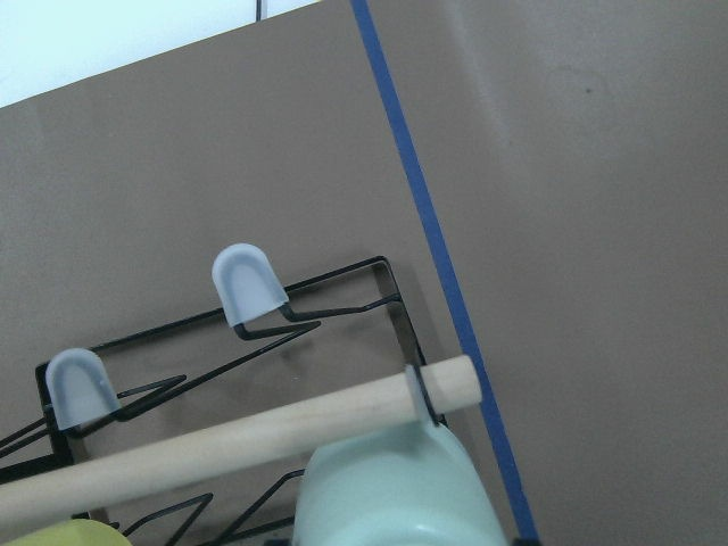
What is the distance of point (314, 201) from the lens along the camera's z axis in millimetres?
342

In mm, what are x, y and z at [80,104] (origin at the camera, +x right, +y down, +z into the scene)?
(-197, -119, 365)

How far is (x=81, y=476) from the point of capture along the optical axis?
0.15 meters

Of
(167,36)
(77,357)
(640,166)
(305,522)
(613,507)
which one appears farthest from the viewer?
(167,36)

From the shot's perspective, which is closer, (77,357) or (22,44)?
(77,357)

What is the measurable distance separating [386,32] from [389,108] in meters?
0.05

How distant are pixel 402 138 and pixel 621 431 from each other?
223 mm

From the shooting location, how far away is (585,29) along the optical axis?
33.9 cm

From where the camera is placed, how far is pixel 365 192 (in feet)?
1.11

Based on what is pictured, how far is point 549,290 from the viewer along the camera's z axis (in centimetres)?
32.3

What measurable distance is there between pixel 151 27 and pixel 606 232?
418mm

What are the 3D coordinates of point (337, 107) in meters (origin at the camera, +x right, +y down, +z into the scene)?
(-0.018, -0.111, 0.348)

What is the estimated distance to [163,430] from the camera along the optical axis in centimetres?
33.2

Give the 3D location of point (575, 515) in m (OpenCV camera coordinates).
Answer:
(0.123, 0.140, 0.307)

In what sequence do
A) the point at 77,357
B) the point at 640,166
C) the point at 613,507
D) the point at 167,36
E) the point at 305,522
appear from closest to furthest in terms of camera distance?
the point at 305,522, the point at 77,357, the point at 613,507, the point at 640,166, the point at 167,36

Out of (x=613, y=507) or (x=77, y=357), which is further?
(x=613, y=507)

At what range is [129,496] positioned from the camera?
15.2cm

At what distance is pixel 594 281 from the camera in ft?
1.05

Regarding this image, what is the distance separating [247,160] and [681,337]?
291 mm

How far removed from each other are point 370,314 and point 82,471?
200mm

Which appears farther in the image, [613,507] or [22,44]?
[22,44]

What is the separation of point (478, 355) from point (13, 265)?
31.3cm

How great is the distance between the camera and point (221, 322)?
1.110 feet
